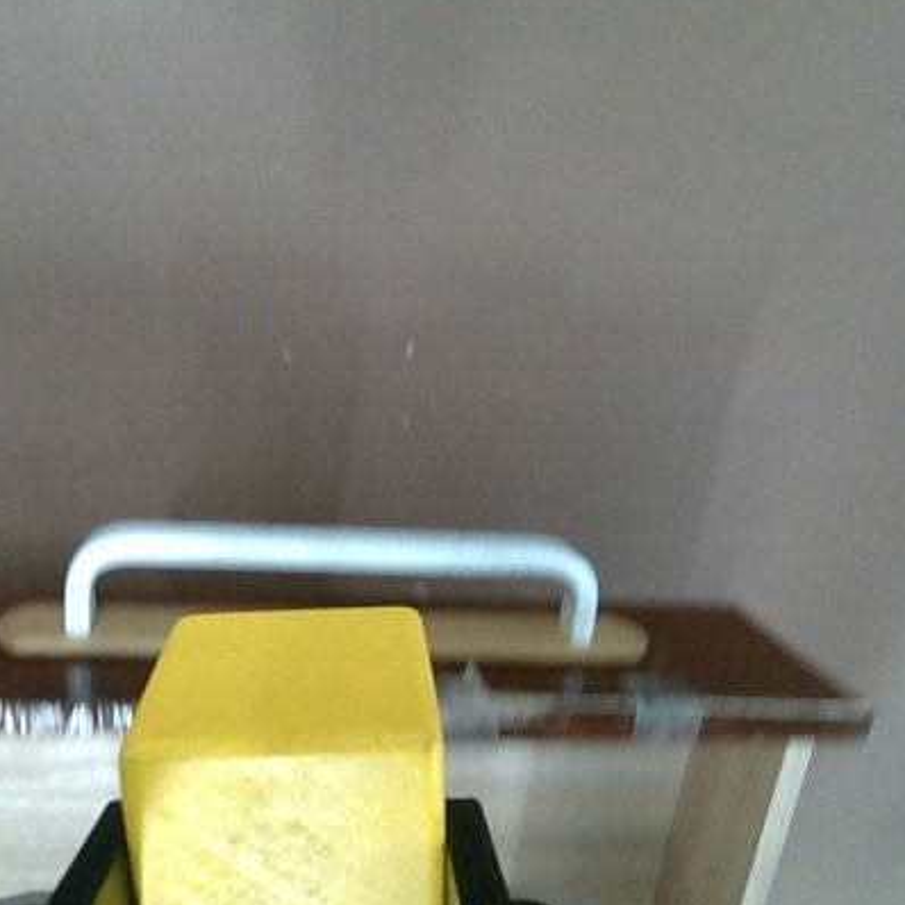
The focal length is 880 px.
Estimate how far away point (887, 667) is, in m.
0.496
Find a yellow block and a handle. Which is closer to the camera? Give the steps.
Yellow block: at (283, 749), depth ≈ 12.7 cm
Handle: at (142, 544), depth ≈ 25.5 cm
Comparison: 12.7 < 25.5
Answer: yellow block
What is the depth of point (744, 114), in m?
0.371
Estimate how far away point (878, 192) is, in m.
0.391
